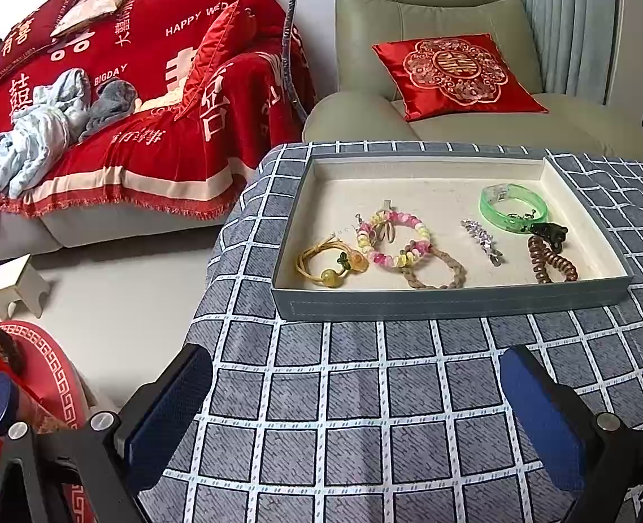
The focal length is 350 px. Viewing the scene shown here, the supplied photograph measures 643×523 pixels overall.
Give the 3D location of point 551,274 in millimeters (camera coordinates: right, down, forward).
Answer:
(198, 13, 255)

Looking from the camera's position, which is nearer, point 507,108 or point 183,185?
point 507,108

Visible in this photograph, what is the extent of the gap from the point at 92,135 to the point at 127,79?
1.284 ft

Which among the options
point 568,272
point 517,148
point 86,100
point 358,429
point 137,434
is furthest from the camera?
point 86,100

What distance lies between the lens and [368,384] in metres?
0.216

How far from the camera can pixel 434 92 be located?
0.807 metres

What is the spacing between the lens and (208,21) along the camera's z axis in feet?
3.736

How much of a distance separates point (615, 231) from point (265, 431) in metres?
0.396

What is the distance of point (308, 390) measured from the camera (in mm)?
220

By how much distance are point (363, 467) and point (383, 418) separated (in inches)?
1.37

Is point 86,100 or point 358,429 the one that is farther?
point 86,100

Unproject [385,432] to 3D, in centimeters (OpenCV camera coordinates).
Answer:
(3.6, 10.3, 19.0)

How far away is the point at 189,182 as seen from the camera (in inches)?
35.84

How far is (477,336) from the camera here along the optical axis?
0.752 ft

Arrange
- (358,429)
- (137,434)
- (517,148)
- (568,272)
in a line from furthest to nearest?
(517,148)
(568,272)
(358,429)
(137,434)

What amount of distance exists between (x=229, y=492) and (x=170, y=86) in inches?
58.33

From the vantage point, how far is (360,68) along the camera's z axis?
1.037 metres

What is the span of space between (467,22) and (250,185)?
1.078 m

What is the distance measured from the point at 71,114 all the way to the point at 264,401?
54.95 inches

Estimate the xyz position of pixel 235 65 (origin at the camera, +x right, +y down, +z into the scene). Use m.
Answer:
(-0.226, -0.484, 0.759)

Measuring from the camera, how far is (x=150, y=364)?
2.996ft

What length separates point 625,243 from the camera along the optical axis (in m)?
0.270

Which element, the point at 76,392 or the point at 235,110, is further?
the point at 235,110
